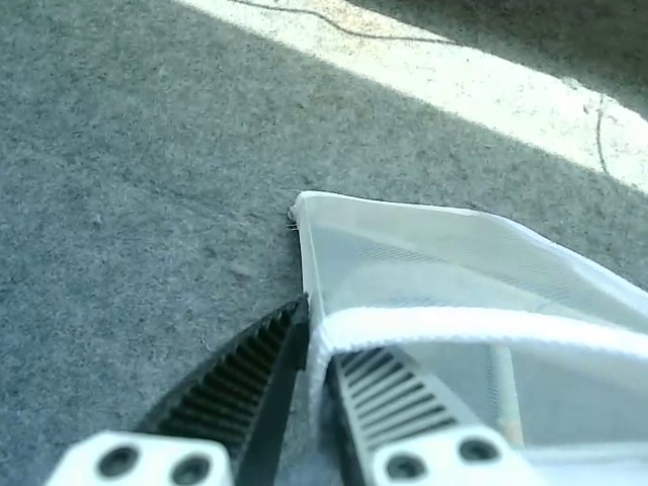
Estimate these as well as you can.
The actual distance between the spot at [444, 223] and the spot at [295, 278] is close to 10.1 cm.
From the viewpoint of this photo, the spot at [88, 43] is 31.1 cm away.
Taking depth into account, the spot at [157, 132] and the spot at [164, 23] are 8.4 cm apart.
